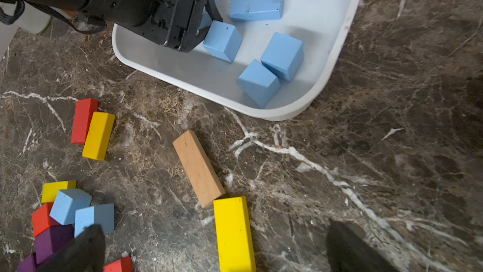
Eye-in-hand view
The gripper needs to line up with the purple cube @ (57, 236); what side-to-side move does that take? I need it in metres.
I'd say 0.195 m to the left.
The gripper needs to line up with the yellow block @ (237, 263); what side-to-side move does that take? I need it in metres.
I'd say 0.019 m to the right.
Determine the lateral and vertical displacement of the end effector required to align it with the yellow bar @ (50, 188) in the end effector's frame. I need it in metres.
Shift 0.231 m to the left and 0.150 m down.
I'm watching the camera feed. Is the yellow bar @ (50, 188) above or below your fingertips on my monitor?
In the image, the yellow bar @ (50, 188) is above the fingertips.
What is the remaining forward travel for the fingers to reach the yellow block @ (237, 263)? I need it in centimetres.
5.9 cm along the approach axis.
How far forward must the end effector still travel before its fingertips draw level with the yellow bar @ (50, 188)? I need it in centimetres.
I'd say 17.1 cm.
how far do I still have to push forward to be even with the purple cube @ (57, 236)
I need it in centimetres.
11.9 cm more.
